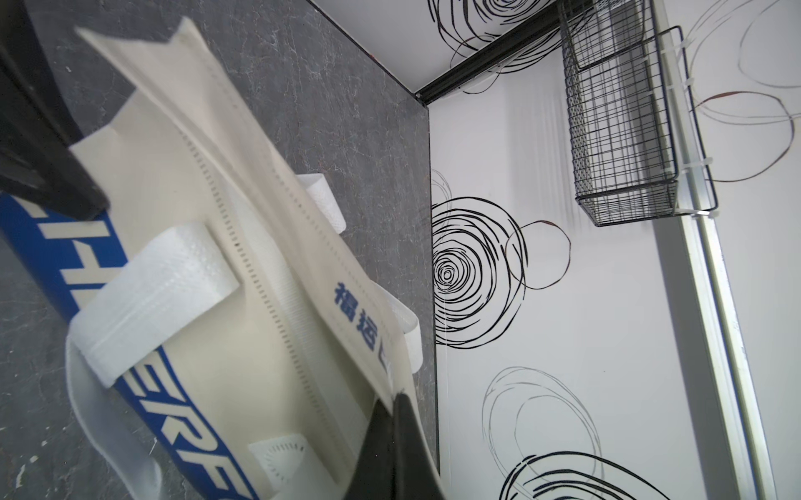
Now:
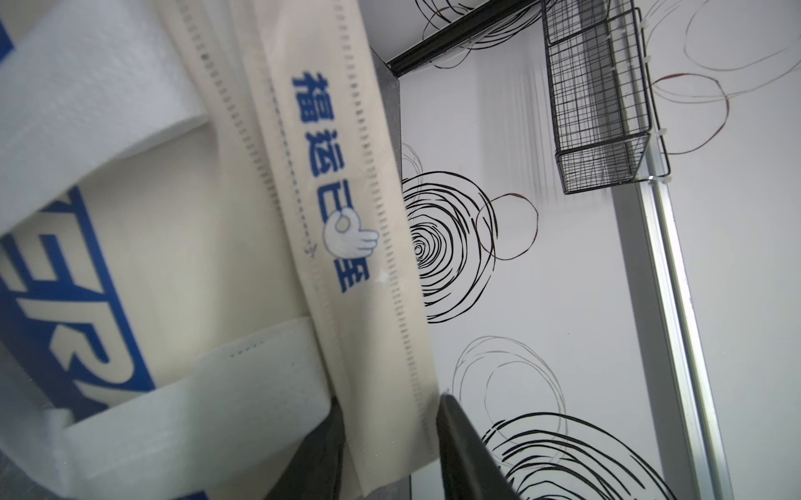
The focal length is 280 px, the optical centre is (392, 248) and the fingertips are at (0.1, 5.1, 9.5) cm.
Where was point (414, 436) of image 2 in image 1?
out of view
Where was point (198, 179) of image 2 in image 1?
[229, 328]
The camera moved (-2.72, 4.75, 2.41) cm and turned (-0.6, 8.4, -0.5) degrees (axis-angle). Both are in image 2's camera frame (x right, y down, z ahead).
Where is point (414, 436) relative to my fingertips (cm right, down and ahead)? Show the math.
Same point in image 1: out of view, so can't triangulate
Depth ≈ 9.9 cm
Right of the camera ≈ 0.8 cm
Down from the camera ≈ 6.2 cm
From the fingertips = (right, down, depth) - fingertips = (0.8, 6.2, 9.9) - (0.1, 5.1, 9.5) = (0.7, 1.1, 0.4) cm
If I closed now, would that point be between the fingertips? maybe
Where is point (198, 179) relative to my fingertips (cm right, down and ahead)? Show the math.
Same point in image 1: (229, 328)
Lens distortion: small, but non-square pixels can throw off triangulation
Depth ≈ 7.8 cm
Right of the camera = (x - centre x) · depth / focal length = (198 - 392) · 7.8 / 280 = -5.4 cm
Down from the camera = (y - centre y) · depth / focal length = (179 - 248) · 7.8 / 280 = -1.9 cm
From the fingertips = (right, down, depth) - fingertips = (-5.4, -1.9, 7.8) - (0.1, 5.1, 9.5) = (-5.5, -7.0, -1.7) cm
If I closed now, would that point be between the fingertips? no
